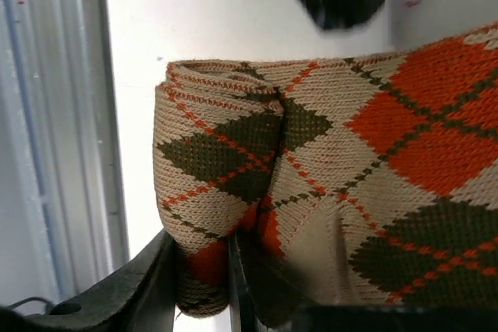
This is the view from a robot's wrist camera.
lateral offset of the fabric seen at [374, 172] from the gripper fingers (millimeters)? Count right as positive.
+46
